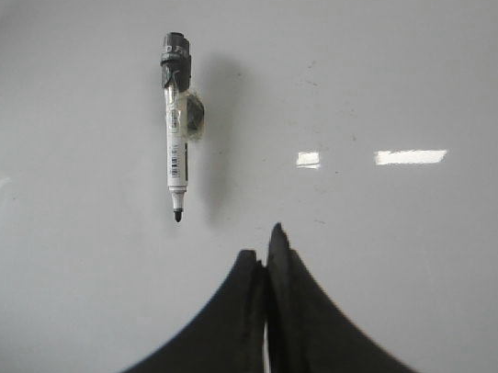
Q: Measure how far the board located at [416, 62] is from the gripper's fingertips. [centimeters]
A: 29.5
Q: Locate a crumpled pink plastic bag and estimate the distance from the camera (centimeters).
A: not found
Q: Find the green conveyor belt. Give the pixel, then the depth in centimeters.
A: no green conveyor belt in view
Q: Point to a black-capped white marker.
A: [175, 126]
